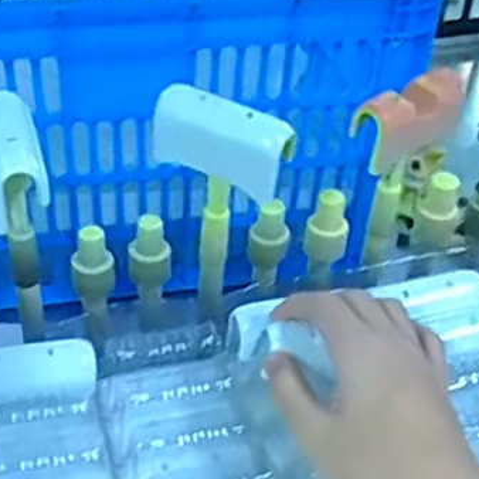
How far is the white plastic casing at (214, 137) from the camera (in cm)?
46.2
